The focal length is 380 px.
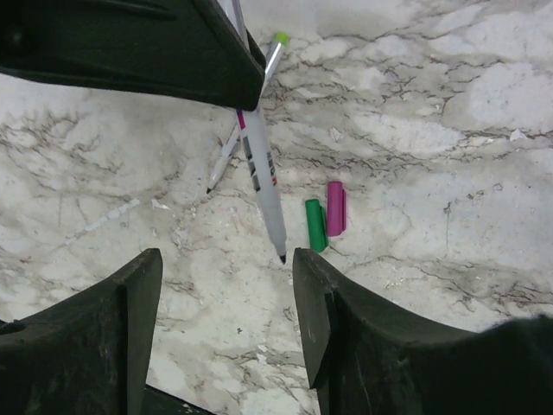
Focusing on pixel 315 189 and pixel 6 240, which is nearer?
pixel 315 189

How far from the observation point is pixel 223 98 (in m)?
0.120

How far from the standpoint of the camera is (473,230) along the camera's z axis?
11.33 inches

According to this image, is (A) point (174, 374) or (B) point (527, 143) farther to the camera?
(A) point (174, 374)

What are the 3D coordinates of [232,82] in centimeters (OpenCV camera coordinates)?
(-1.4, -3.9, 11.8)

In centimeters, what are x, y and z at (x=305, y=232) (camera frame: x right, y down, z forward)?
(2.3, 2.0, 30.4)

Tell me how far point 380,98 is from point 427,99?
3.2 cm

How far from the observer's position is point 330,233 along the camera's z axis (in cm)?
29.1

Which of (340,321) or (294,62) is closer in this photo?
(340,321)

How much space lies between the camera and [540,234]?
0.282 metres

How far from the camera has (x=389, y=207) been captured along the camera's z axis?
0.293m

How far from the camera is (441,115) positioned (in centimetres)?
27.7

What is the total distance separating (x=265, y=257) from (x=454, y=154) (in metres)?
0.162

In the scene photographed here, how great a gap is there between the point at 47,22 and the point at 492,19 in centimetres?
27.5

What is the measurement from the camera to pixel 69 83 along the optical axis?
0.353 feet

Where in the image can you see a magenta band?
[241, 119]

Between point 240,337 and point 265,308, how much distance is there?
37 millimetres

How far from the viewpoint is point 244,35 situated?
0.123 m
